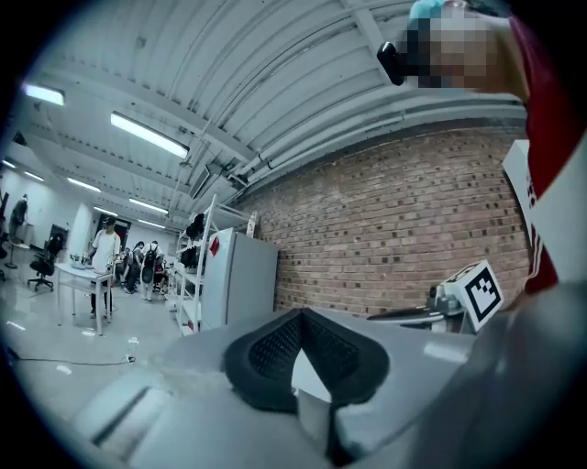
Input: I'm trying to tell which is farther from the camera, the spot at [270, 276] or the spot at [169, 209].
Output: The spot at [169, 209], by depth.
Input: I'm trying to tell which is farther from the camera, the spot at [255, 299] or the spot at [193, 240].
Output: The spot at [193, 240], by depth.
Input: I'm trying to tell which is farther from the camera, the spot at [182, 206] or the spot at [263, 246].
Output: The spot at [182, 206], by depth.
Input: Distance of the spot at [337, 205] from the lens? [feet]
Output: It's about 3.8 ft away.
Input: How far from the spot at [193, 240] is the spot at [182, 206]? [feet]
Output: The distance is about 9.0 ft.
